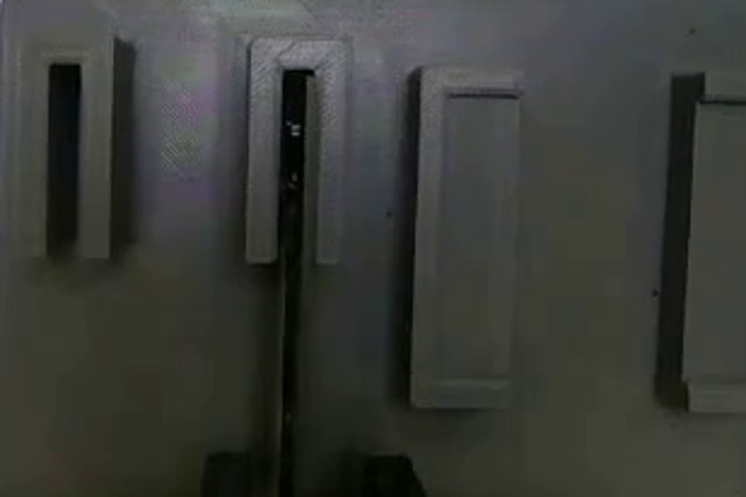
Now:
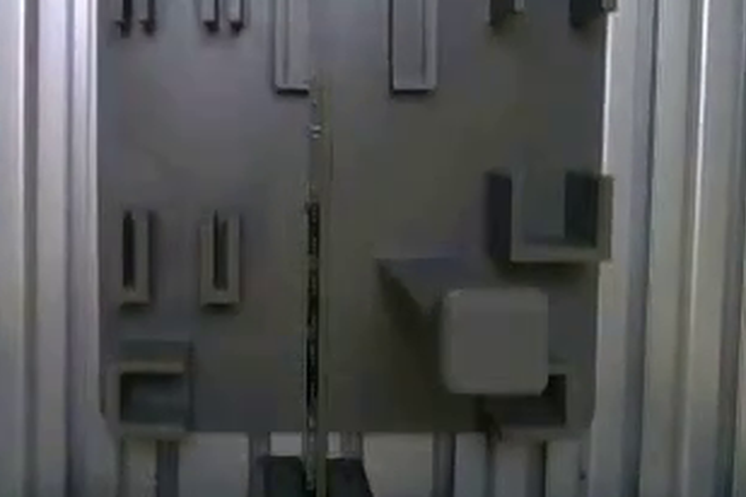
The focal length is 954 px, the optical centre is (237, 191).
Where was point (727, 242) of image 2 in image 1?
out of view
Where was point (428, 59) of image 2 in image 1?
out of view
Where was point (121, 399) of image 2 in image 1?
out of view
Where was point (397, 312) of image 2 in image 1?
out of view
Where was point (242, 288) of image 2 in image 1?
out of view
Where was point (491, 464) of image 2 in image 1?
out of view
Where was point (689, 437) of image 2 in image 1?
out of view
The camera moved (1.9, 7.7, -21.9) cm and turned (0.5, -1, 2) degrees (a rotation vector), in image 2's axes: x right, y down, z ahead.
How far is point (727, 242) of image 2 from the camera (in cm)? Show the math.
Same point in image 1: out of view, so can't triangulate
Depth ≈ 39.8 cm
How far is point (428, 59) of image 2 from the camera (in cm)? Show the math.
Same point in image 1: out of view, so can't triangulate
Depth ≈ 37.8 cm
